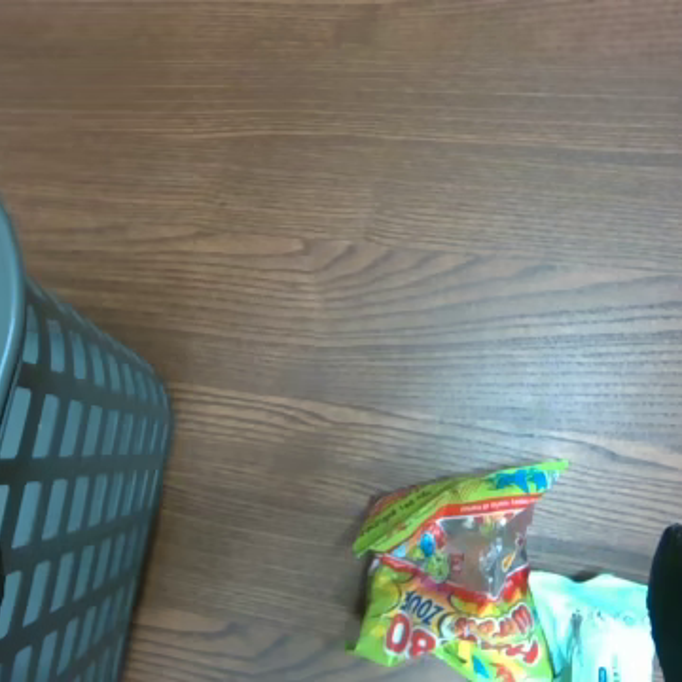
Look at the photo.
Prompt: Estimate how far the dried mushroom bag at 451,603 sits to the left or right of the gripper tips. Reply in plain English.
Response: It's 8.4 cm to the right.

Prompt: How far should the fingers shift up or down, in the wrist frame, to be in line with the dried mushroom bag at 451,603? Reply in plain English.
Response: Looks like 24.2 cm down.

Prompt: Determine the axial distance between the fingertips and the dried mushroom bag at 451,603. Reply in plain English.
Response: 20.1 cm.

